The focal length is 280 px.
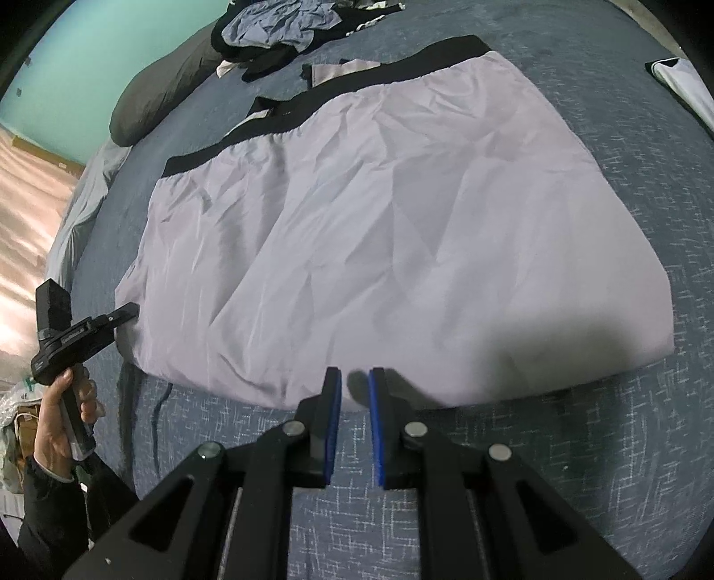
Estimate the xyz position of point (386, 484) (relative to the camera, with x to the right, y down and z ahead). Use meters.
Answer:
(0.009, 0.051, 0.066)

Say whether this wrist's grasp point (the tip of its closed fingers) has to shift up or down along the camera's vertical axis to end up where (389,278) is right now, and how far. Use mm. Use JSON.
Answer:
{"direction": "up", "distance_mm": 50}

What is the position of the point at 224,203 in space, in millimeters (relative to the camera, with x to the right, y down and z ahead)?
(-117, -90, 212)

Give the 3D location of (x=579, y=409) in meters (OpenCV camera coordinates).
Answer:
(0.118, 0.055, 0.102)

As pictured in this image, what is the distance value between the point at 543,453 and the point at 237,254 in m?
0.234

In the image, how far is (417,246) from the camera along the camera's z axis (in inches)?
5.34

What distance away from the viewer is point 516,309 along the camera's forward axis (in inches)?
4.41

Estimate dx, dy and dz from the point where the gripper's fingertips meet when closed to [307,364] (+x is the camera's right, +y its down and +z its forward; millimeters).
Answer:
(-28, -4, 17)

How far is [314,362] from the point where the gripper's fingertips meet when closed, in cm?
2.9

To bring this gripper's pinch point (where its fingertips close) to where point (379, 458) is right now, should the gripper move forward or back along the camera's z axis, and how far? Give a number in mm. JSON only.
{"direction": "back", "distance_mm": 57}

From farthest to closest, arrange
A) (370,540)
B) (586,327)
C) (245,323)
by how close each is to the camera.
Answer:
(245,323) > (370,540) > (586,327)

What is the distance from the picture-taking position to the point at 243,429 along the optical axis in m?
0.179

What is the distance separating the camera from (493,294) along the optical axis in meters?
0.118

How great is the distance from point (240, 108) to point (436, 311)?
440 mm

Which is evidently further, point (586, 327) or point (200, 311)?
point (200, 311)

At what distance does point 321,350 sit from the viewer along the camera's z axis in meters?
0.144

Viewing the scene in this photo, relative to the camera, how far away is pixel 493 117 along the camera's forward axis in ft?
0.461

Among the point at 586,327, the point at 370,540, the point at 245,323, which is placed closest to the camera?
the point at 586,327

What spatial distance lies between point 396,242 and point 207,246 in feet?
0.510

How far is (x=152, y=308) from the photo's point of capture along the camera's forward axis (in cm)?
22.1

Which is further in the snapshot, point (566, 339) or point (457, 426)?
point (457, 426)

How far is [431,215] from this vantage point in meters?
0.137

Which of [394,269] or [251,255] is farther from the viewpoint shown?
[251,255]

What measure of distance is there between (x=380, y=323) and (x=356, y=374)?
0.029m

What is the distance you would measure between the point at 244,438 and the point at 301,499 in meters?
0.065

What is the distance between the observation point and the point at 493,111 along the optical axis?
14.1 cm

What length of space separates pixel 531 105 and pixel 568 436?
0.220m
